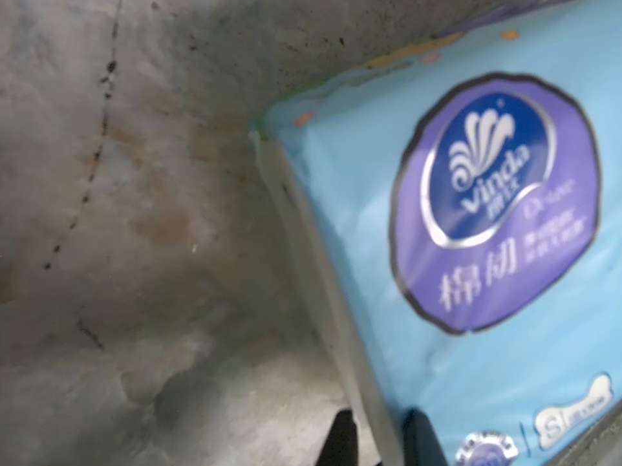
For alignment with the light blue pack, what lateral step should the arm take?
From here, 3.0 cm right.

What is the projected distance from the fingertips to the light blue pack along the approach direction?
Estimated 1.5 cm.

